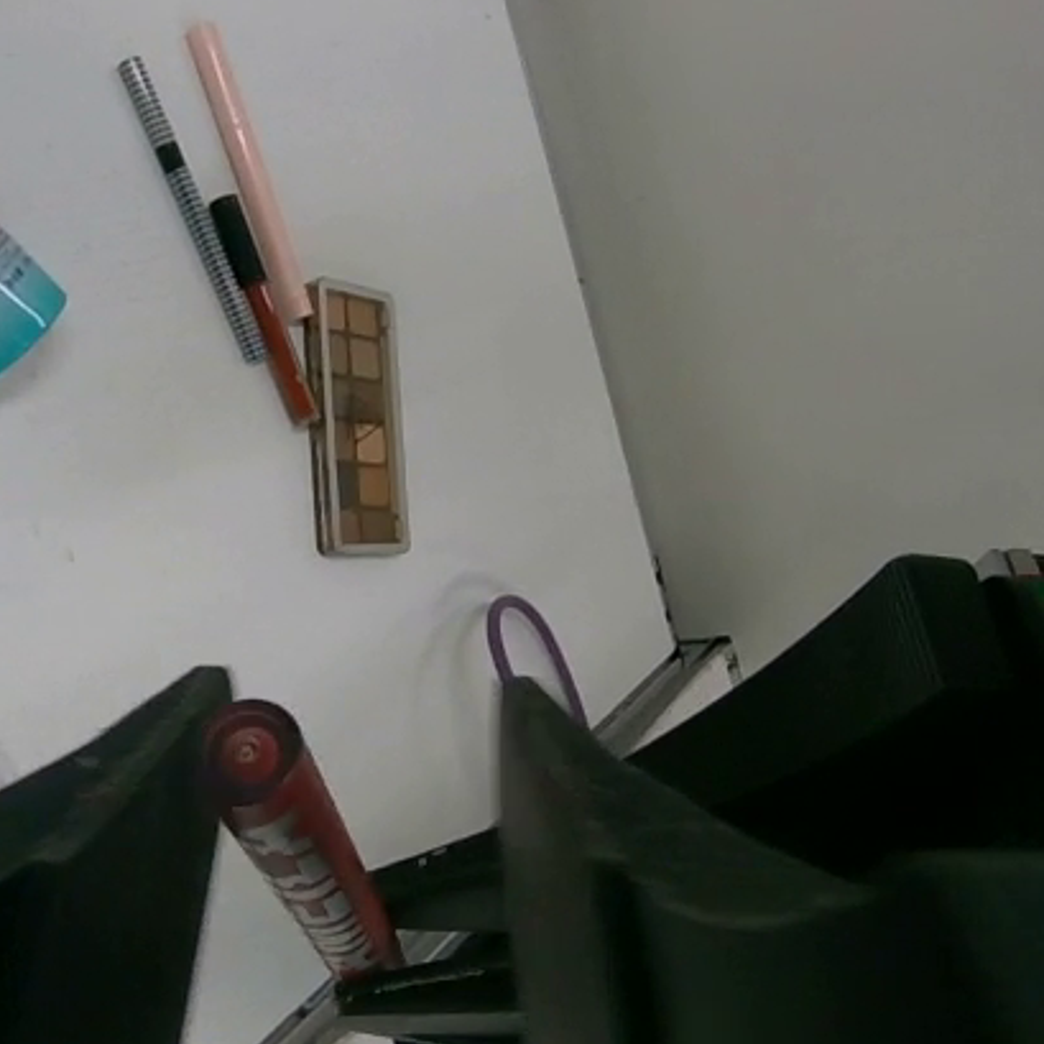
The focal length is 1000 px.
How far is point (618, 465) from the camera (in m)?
0.654
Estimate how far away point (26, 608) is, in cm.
35.6
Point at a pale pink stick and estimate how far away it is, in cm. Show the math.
Position in the image: (205, 39)
Opposite edges: (200, 24), (299, 316)
Span in pixels = sqrt((299 - 200)^2 + (316 - 24)^2) = 308 px
True span ≈ 12.8 cm
Depth = focal length * true span / span in pixels = 1000 * 12.8 / 308 = 41.6 cm
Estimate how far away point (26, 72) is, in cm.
36.9
